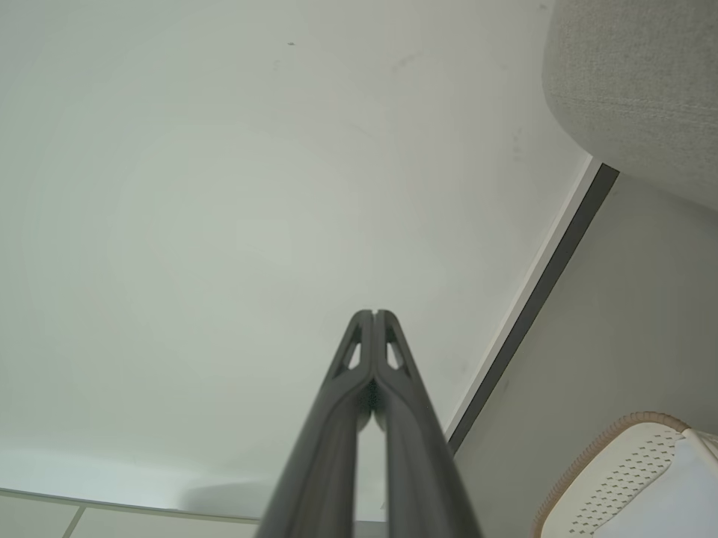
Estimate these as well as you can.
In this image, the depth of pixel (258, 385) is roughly 33.2 inches.
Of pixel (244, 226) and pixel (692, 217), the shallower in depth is pixel (692, 217).
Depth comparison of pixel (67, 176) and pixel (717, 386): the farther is pixel (67, 176).
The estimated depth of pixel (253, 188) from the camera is 25.2 inches.
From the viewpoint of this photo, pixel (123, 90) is 22.4 inches away.
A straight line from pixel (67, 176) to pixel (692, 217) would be 38.1 inches long.
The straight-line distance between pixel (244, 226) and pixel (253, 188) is 2.8 inches.
